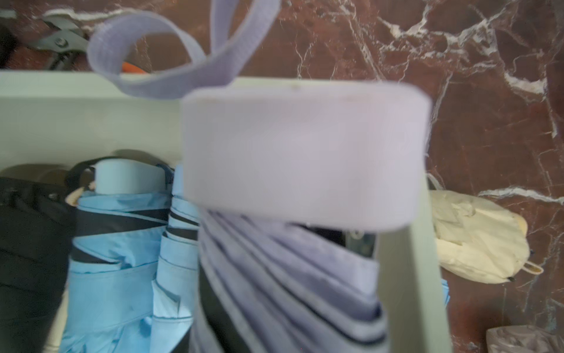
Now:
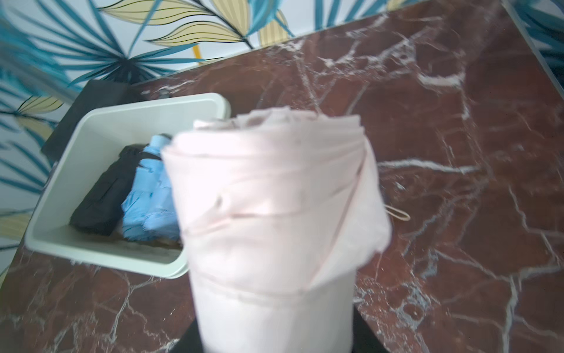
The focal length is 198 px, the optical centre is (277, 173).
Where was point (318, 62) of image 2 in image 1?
[380, 27]
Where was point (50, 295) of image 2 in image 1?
out of view
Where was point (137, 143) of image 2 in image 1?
[29, 164]
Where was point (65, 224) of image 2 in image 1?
out of view
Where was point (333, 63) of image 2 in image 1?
[401, 32]
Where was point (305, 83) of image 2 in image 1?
[367, 59]
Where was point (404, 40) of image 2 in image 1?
[482, 19]
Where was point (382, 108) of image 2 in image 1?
[473, 113]
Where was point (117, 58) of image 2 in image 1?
out of view
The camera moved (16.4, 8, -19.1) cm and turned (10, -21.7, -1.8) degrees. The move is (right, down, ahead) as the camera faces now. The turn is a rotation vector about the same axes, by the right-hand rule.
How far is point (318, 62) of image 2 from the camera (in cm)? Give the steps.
Match in image 1: (380, 27)
Lens distortion: small, but non-square pixels can throw off triangulation
Depth by eye ~ 42.8 cm
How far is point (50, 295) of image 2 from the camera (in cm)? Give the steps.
Match in image 1: out of view, so can't triangulate
Depth by eye ~ 42.3 cm
